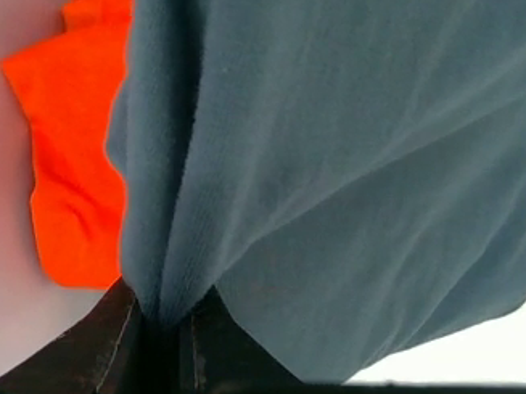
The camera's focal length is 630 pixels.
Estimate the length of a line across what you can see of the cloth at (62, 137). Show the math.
Physical size ≈ 18.7 cm
Edge pixels: (57, 282), (68, 4)
Apparent size = sqrt((68 - 57)^2 + (282 - 4)^2) = 278 px
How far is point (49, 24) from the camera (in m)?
0.441
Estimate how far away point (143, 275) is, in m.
0.119
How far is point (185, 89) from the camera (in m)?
0.125
